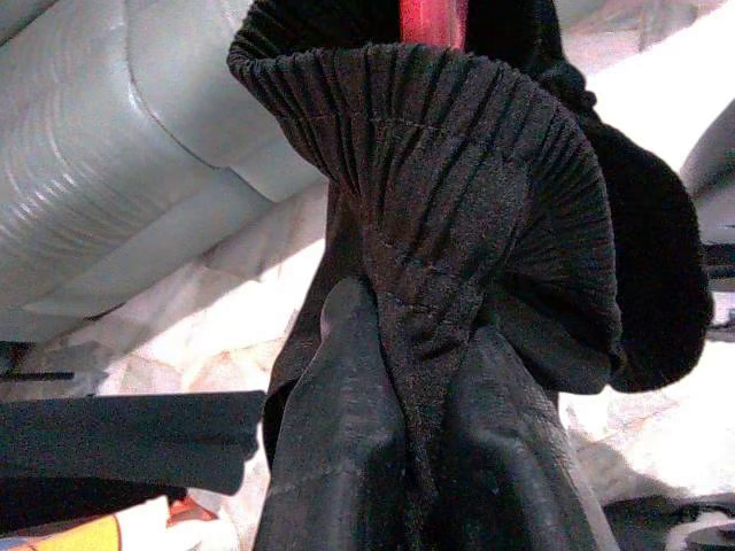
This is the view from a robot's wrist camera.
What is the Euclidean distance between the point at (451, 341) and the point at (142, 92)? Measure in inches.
27.2 in
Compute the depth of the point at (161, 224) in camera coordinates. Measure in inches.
31.5 in
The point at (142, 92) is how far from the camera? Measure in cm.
62.0 cm
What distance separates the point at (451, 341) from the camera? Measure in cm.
6.5 cm
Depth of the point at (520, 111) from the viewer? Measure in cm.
6.6 cm
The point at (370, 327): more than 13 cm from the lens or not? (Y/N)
N
